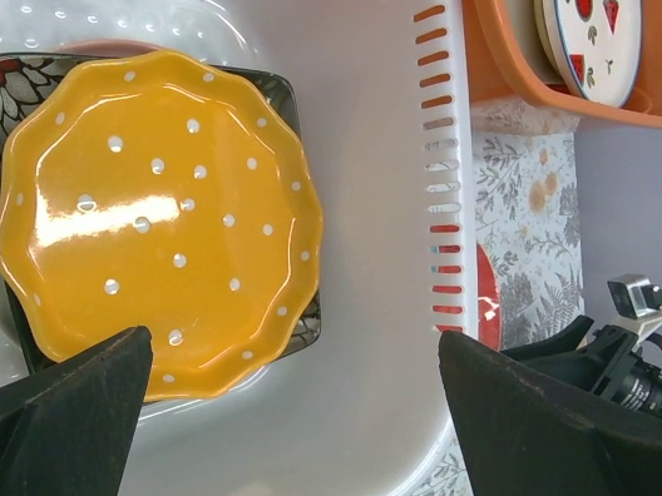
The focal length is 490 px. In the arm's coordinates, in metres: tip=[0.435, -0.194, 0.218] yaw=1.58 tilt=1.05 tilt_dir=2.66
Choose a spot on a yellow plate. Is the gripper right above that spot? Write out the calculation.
Yellow plate: pixel (159, 207)
Spot straight below the gripper: (123, 311)
Gap right in the picture ≈ 0.021 m
Gap up in the picture ≈ 0.059 m
Picture right, in the arm's axes = (cos(yaw), sin(yaw)) = (cos(1.58), sin(1.58)) = (-0.009, 1.000)
Picture up, in the arm's axes = (-sin(yaw), cos(yaw)) = (-1.000, -0.009)
Move = gap right · picture right + gap up · picture up = 0.021 · (-0.009, 1.000) + 0.059 · (-1.000, -0.009) = (-0.059, 0.020) m
Target = tip + move = (0.435, -0.194) + (-0.059, 0.020) = (0.376, -0.174) m
Length of the move = √((-0.059)² + 0.020²) = 0.062 m
Lined up (within 0.02 m)? 0.062 ≥ 0.02, so no
